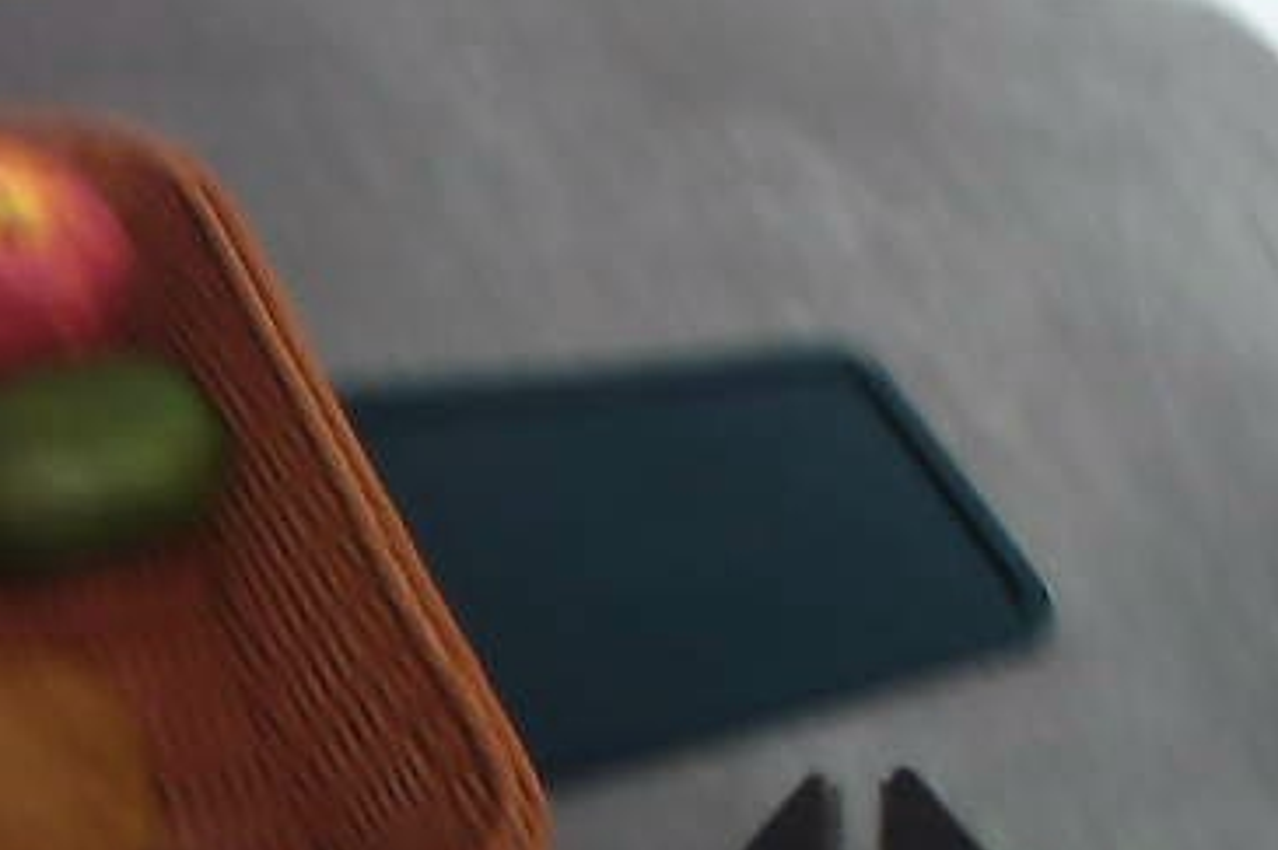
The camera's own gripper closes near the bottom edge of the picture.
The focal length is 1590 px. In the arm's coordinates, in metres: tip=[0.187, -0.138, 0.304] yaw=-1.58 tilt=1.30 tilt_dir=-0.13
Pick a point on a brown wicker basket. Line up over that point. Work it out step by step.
Brown wicker basket: pixel (358, 820)
Going straight down, the gripper lands: below the picture
Error right in the picture ≈ -0.034 m
Error up in the picture ≈ 0.181 m
Picture right, in the arm's axes = (cos(yaw), sin(yaw)) = (cos(-1.58), sin(-1.58)) = (-0.009, -1.000)
Picture up, in the arm's axes = (-sin(yaw), cos(yaw)) = (1.000, -0.009)
Move = error right × picture right + error up × picture up = -0.034 × (-0.009, -1.000) + 0.181 × (1.000, -0.009) = (0.181, 0.032) m
Target = tip + move = (0.187, -0.138) + (0.181, 0.032) = (0.368, -0.106) m
Distance to move = √(0.181² + 0.032²) = 0.184 m
Already lined up (within 0.02 m)? 0.184 ≥ 0.02, so no
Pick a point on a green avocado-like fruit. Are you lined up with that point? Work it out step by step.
Green avocado-like fruit: pixel (54, 470)
Going straight down, the gripper lands: below the picture
Error right in the picture ≈ -0.129 m
Error up in the picture ≈ 0.232 m
Picture right, in the arm's axes = (cos(yaw), sin(yaw)) = (cos(-1.58), sin(-1.58)) = (-0.009, -1.000)
Picture up, in the arm's axes = (-sin(yaw), cos(yaw)) = (1.000, -0.009)
Move = error right × picture right + error up × picture up = -0.129 × (-0.009, -1.000) + 0.232 × (1.000, -0.009) = (0.233, 0.127) m
Target = tip + move = (0.187, -0.138) + (0.233, 0.127) = (0.420, -0.011) m
Distance to move = √(0.233² + 0.127²) = 0.265 m
Lined up (within 0.02 m)? 0.265 ≥ 0.02, so no
